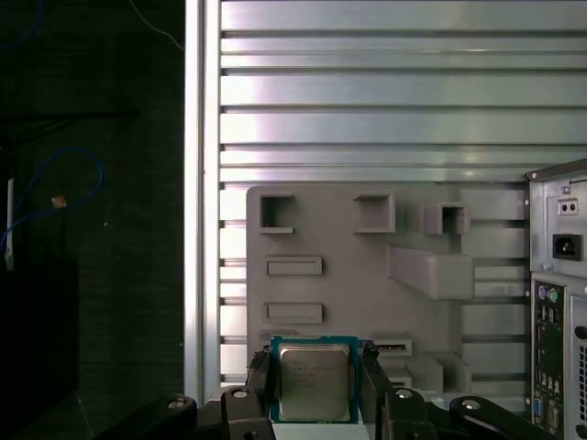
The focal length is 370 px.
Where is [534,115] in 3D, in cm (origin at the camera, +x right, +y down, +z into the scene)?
(25.4, -11.4, 37.7)

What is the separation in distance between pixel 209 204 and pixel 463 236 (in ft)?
0.88

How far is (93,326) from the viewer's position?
4.014 ft

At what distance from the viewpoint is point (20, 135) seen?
1.20 m

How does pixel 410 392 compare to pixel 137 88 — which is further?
pixel 137 88

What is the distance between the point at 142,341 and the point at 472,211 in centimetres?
116.6

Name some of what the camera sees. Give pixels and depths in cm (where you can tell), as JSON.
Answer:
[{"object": "blue cable", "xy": [100, 171]}, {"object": "cpu", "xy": [313, 386], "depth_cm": 15.2}]

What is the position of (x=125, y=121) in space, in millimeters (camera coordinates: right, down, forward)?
(-571, -355, 1235)

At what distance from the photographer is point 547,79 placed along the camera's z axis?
0.38 m

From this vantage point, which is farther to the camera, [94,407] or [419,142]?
[94,407]

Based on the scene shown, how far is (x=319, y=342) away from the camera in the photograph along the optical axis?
0.508ft

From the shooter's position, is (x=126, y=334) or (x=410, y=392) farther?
(x=126, y=334)

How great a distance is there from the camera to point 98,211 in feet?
4.05

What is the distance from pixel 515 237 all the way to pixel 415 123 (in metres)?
0.16

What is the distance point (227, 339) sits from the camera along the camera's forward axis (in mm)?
380

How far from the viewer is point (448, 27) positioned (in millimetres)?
379

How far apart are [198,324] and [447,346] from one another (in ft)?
0.84

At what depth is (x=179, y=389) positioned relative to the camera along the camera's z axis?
1217mm
